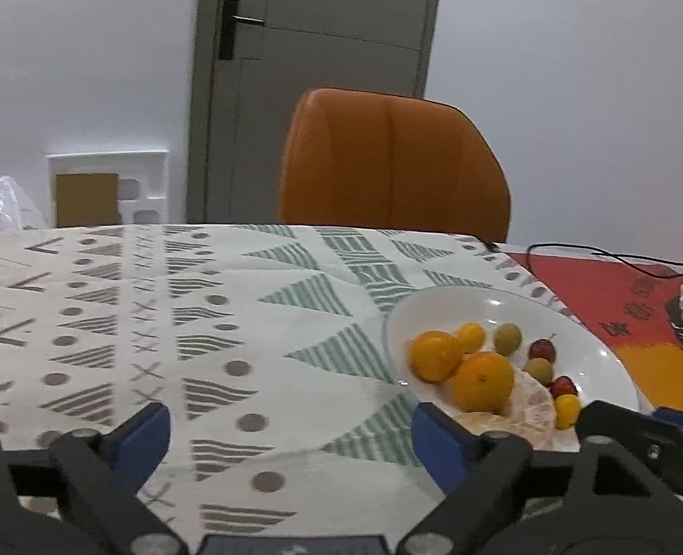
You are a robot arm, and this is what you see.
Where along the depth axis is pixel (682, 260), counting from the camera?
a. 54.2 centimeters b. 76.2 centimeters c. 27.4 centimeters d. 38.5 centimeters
b
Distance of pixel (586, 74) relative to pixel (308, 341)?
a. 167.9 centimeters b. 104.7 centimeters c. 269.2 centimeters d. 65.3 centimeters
b
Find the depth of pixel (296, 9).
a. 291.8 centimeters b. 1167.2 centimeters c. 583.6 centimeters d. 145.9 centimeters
d
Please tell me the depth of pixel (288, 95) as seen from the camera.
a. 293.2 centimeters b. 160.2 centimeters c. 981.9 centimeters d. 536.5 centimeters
b
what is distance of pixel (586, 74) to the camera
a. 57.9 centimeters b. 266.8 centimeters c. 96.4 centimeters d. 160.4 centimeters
c
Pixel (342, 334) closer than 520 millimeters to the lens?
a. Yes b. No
a
